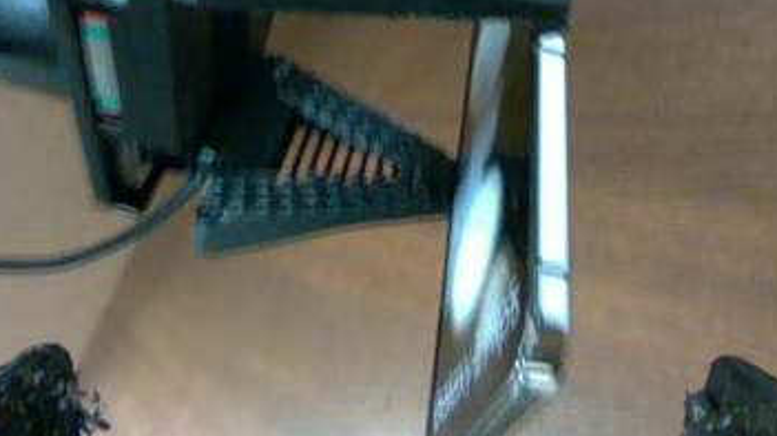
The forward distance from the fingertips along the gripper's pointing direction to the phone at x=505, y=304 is 1.0 inches.
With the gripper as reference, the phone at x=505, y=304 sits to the right.
